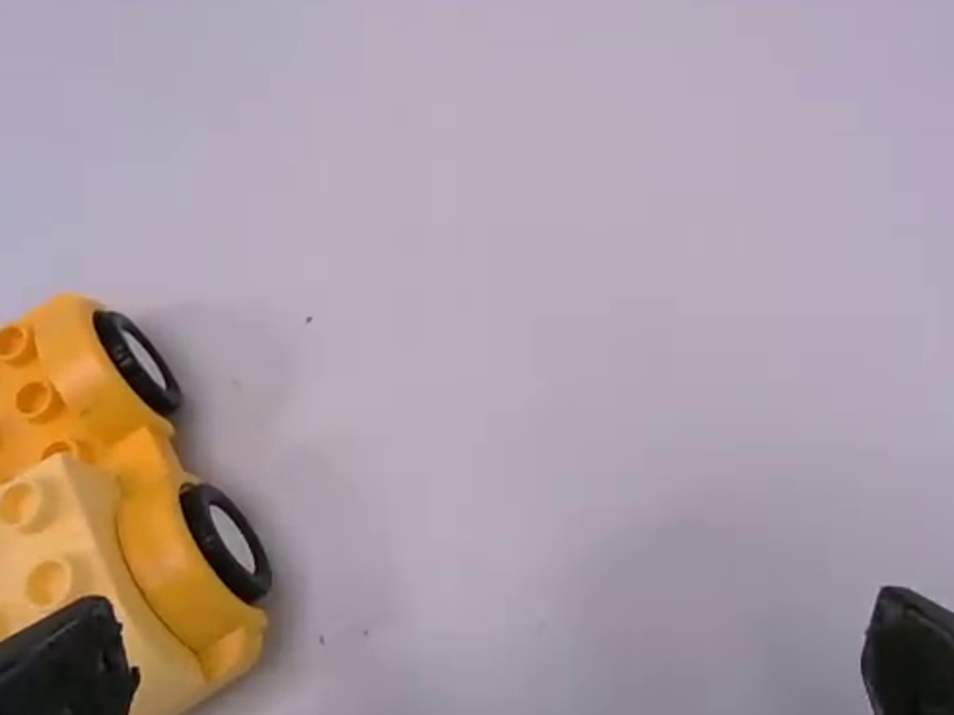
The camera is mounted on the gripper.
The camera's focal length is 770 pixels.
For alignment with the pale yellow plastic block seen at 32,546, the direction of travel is left.
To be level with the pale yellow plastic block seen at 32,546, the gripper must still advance 34mm.
